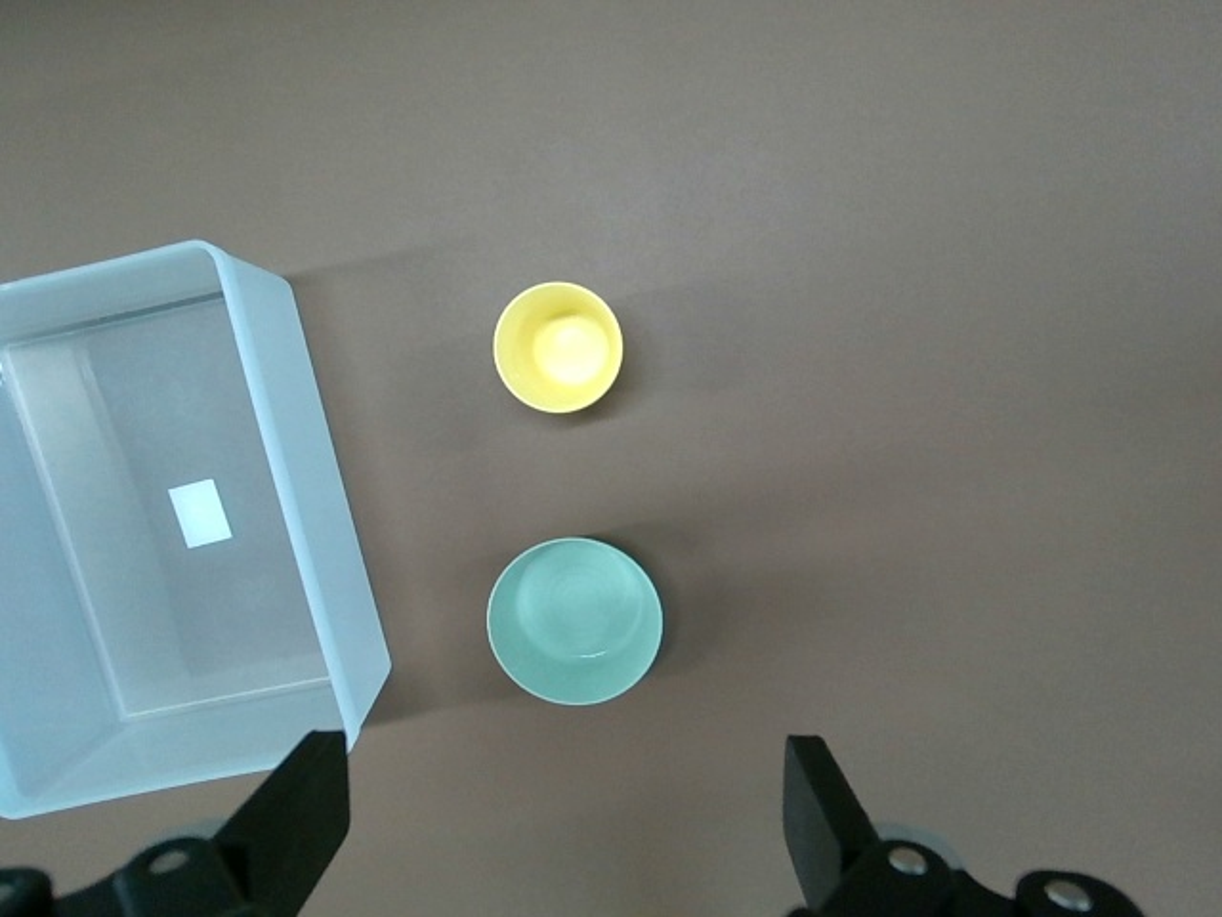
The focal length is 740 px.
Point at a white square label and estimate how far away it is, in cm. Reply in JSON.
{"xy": [197, 501], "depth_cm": 54.3}
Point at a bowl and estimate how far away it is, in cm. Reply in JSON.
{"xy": [575, 606], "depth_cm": 54.9}
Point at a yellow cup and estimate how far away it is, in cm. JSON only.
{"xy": [558, 342], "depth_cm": 51.4}
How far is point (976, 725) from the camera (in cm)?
55.4
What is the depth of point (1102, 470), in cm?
52.2
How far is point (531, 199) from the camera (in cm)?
50.5
